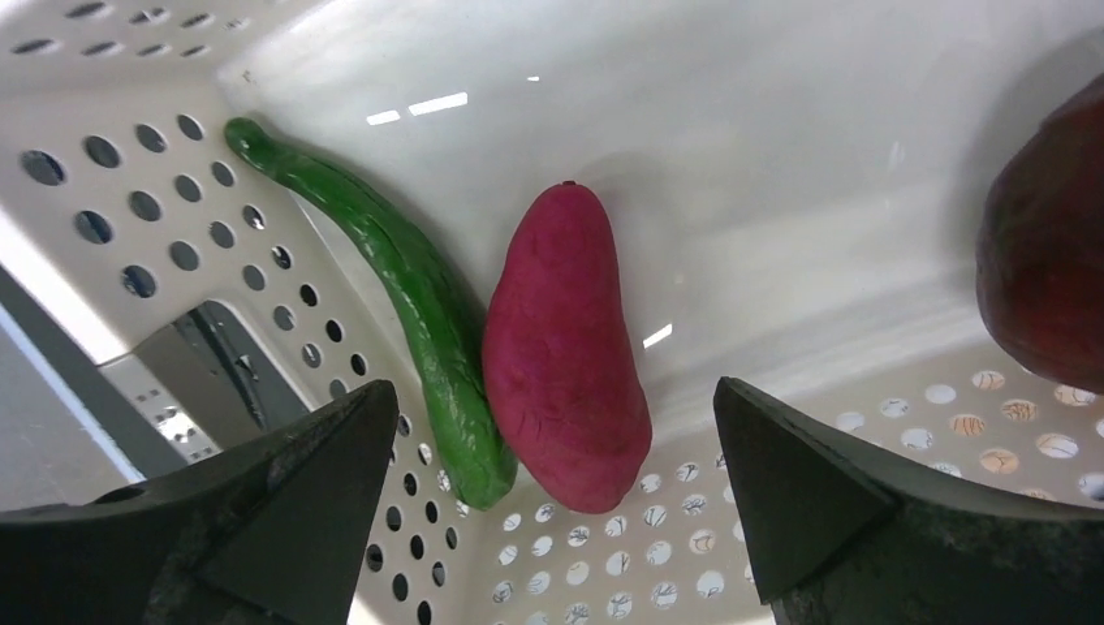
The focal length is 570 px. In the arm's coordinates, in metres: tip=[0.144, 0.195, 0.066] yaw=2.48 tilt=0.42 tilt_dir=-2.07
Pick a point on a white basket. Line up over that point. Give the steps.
White basket: pixel (781, 169)
Going straight down, the gripper lands at: (559, 354)
Offset right in the picture ≈ 0.068 m
Offset up in the picture ≈ 0.046 m
Picture right, in the arm's axes = (cos(yaw), sin(yaw)) = (cos(2.48), sin(2.48)) = (-0.789, 0.614)
Picture up, in the arm's axes = (-sin(yaw), cos(yaw)) = (-0.614, -0.789)
Move = offset right × picture right + offset up × picture up = 0.068 × (-0.789, 0.614) + 0.046 × (-0.614, -0.789) = (-0.082, 0.005) m
New position = tip + move = (0.144, 0.195) + (-0.082, 0.005) = (0.062, 0.200) m
Distance to move = √((-0.082)² + 0.005²) = 0.082 m
Already lined up (within 0.02 m)? 0.082 ≥ 0.02, so no
